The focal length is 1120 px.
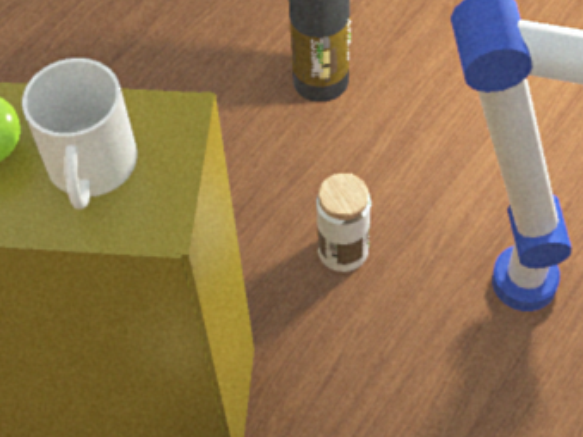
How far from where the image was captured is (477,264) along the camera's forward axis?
1.571 meters

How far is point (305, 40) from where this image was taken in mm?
1606

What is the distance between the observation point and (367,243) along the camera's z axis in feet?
5.057

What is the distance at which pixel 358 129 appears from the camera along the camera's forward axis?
1696 mm

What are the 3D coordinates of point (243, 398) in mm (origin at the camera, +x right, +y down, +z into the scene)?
(-60, 224, 1422)

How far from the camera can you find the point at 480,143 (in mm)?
1675

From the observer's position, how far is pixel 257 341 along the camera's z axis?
1523mm

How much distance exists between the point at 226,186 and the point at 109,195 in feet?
0.626

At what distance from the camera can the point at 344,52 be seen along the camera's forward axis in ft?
5.414

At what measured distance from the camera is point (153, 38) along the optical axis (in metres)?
1.803

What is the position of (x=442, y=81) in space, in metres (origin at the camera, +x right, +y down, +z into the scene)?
(0.236, -0.213, 1.737)

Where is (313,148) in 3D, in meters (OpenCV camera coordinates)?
(0.034, -0.105, 1.681)

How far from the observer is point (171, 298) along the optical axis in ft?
3.313
